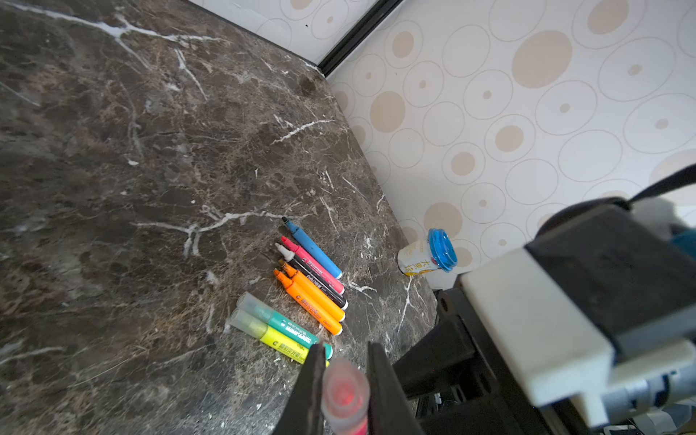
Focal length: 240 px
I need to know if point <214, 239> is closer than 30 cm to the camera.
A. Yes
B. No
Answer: A
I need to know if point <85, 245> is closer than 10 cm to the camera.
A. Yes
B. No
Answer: B
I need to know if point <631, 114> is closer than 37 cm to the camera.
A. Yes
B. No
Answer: B
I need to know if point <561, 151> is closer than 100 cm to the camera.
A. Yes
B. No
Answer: A
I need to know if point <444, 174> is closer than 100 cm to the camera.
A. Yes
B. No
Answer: A
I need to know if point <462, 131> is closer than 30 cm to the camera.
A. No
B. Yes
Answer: A
